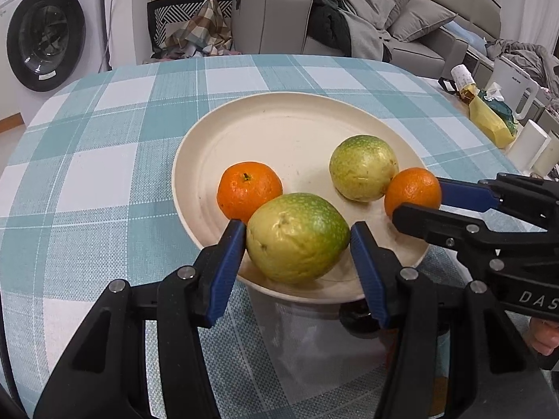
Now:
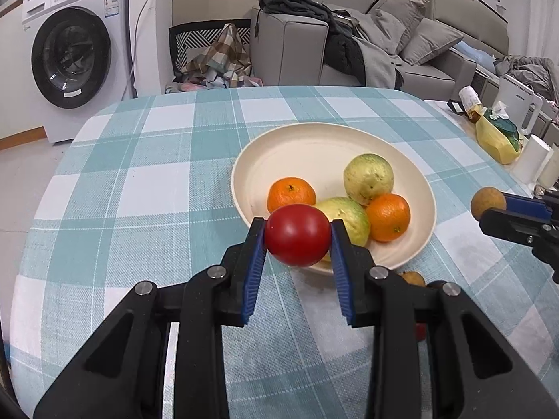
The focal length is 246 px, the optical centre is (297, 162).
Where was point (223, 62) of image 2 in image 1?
[203, 36]
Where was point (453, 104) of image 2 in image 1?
[445, 82]
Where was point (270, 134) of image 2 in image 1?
[231, 106]
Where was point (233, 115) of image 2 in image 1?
[195, 86]
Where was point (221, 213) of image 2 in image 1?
[165, 207]
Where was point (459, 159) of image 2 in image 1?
[457, 141]
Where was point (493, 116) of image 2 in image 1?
[488, 97]
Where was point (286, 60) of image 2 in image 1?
[267, 31]
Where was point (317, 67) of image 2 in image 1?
[300, 39]
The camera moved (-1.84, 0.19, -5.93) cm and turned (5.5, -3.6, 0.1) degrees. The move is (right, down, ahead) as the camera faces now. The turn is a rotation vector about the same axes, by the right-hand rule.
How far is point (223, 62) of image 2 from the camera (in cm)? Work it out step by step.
Match in image 1: (203, 36)
Lens distortion: too large to triangulate
Depth by eye ≈ 156.7 cm
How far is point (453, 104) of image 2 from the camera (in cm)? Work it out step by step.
Match in image 1: (445, 82)
Lens distortion: too large to triangulate
Depth by eye ≈ 89.1 cm
